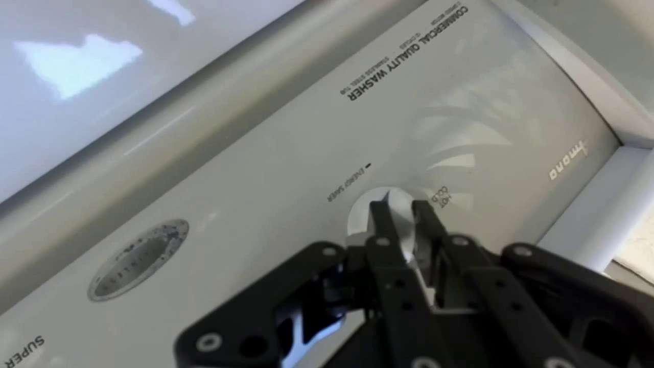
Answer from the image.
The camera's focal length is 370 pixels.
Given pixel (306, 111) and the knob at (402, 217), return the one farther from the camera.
pixel (306, 111)
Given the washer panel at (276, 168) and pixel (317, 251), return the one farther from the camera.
washer panel at (276, 168)
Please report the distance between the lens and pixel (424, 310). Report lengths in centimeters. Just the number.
8.7
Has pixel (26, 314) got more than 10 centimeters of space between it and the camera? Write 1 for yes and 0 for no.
1
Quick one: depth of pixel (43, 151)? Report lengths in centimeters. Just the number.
16.3
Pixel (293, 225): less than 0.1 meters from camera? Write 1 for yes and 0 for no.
0
